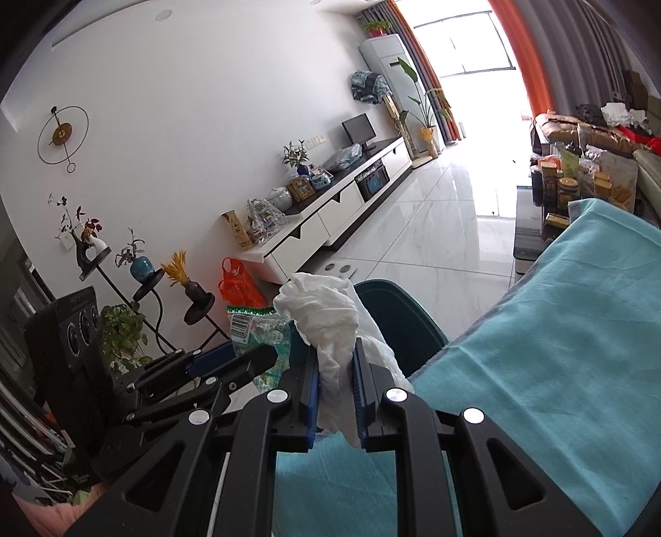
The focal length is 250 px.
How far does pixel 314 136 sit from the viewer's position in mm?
1852

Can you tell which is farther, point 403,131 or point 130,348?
point 403,131

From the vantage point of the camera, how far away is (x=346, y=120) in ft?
6.797

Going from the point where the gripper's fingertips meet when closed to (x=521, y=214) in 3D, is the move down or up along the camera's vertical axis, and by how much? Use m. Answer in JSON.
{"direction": "up", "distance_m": 0.283}

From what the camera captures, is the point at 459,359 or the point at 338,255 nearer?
the point at 459,359

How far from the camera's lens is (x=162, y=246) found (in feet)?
4.046

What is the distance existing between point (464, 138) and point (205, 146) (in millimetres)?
3011

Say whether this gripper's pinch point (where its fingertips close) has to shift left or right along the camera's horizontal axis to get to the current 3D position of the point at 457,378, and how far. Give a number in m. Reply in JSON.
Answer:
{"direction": "right", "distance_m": 0.073}

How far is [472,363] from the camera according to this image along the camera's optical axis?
13.5 centimetres

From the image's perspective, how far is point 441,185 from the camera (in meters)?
1.883

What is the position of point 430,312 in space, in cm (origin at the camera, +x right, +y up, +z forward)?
(40.9, -11.0, 102.3)

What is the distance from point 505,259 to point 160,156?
1.997 meters

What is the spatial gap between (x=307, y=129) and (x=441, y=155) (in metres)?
1.573

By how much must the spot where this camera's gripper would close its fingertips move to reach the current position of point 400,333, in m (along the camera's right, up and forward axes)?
(0.080, -0.021, 0.171)

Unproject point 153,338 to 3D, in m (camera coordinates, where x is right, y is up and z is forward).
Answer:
(-1.005, -0.292, 1.141)

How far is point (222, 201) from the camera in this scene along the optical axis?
145.4 cm

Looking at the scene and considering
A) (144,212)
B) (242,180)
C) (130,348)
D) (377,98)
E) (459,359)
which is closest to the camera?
(459,359)

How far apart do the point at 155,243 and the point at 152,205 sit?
232mm

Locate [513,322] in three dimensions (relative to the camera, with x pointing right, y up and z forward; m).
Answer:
(0.120, -0.024, 0.138)

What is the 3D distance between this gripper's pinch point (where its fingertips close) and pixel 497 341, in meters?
0.104

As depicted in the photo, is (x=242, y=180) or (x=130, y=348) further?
(x=242, y=180)

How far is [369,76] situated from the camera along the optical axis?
197.3 centimetres

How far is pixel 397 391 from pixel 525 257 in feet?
2.250

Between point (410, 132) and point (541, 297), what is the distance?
2932mm

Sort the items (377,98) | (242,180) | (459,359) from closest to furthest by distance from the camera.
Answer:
1. (459,359)
2. (242,180)
3. (377,98)

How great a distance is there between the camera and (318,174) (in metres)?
1.726

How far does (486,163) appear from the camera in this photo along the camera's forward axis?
1.869 metres
